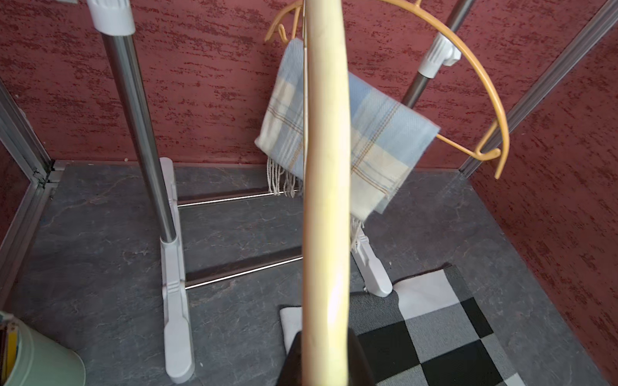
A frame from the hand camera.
Order the surface at [527, 225] and the surface at [572, 22] by distance to the camera: which is closest?
a) the surface at [572, 22] b) the surface at [527, 225]
a
Find out if the surface at [257, 286] is farther than 29 cm from the camera
a) No b) Yes
b
How far from the surface at [134, 370] is the surface at [572, 22]?
a) 53.4 cm b) 467.8 cm c) 226.9 cm d) 110.1 cm
d
Measure how far the surface at [172, 207] and the surface at [527, 225] are from each other.
a) 97.5 cm b) 48.5 cm
a
which is deeper the surface at [54, 366] or the surface at [134, 370]
a) the surface at [134, 370] b) the surface at [54, 366]
a
Please report the distance between the lens and the surface at [423, 227].
a) 32.0 cm b) 70.1 cm c) 14.6 cm
b
Under 100 cm from the camera, the surface at [172, 207]?
a) Yes b) No
a
